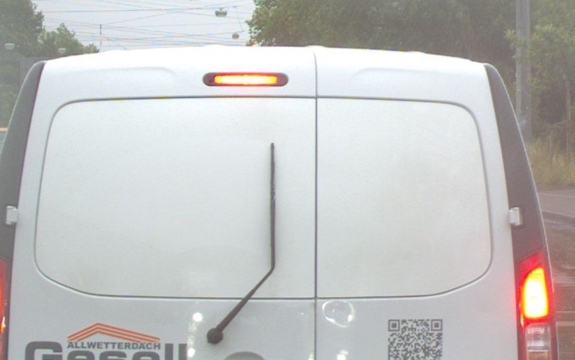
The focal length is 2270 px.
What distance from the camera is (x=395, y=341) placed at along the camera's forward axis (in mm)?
6156

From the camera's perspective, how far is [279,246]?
243 inches

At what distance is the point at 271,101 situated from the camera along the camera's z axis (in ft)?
22.5

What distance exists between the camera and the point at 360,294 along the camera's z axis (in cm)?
618

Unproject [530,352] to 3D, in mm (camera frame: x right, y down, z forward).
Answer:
(667, 469, 6196)

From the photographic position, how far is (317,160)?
620 centimetres

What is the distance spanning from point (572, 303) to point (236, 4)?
48.7 inches

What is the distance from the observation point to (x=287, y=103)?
6212 millimetres

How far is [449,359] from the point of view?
6205 millimetres

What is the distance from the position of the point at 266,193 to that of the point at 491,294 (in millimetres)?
673

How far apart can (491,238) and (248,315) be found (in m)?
0.70

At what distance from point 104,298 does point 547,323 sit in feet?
4.93

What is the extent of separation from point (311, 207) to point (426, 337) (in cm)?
47

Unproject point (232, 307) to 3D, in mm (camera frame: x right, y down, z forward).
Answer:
(-151, 343, 6196)

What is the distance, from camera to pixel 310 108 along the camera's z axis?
6251mm

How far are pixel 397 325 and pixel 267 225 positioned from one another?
17.5 inches

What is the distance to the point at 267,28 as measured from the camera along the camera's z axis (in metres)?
6.16

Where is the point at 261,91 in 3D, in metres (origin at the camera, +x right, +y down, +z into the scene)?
(-0.07, -0.24, 6.24)
